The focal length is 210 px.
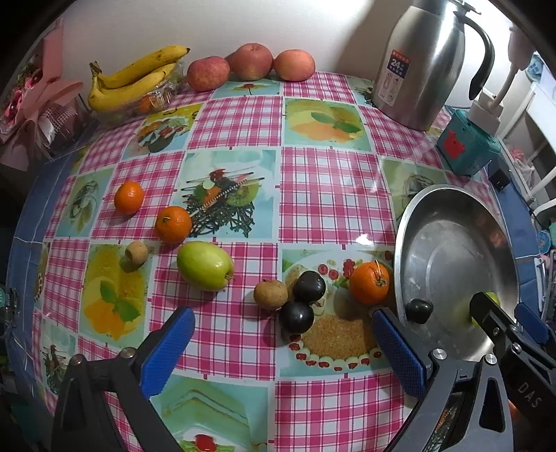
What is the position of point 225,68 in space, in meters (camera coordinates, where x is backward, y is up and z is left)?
(-0.269, 0.309, 0.099)

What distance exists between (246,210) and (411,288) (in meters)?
0.185

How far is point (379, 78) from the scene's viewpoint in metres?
0.244

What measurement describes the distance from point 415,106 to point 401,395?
1.267ft

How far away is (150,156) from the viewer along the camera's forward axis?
0.238 m

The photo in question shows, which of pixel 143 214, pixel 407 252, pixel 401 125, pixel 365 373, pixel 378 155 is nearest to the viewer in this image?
pixel 365 373

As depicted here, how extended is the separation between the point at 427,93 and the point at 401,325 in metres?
0.339

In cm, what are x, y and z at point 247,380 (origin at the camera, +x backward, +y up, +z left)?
(-15.5, -11.6, 2.9)

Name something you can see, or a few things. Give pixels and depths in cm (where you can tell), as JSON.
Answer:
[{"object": "steel thermos jug", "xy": [420, 66]}, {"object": "small brown fruit", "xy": [136, 254], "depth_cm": 17.3}, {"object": "steel bowl", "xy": [427, 223], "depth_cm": 20.4}, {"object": "teal box", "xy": [466, 144]}, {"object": "green apple", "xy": [205, 266], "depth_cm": 15.5}]

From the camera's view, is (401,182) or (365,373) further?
(401,182)

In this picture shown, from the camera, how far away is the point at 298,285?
169 millimetres

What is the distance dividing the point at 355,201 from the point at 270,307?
140 mm

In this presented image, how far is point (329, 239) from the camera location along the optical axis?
20.0 cm

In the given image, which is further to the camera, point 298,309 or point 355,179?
point 355,179

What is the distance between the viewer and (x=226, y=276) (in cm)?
16.6

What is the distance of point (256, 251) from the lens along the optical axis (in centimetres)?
19.6

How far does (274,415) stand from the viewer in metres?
0.142

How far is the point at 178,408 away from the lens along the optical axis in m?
0.138
